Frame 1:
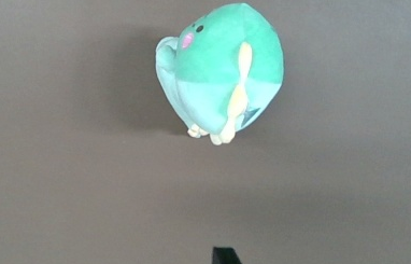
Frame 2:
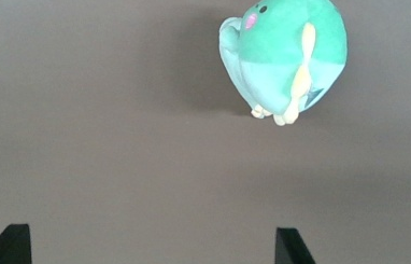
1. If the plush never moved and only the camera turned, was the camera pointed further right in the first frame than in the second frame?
Yes.
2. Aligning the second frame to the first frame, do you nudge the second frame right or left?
Left.
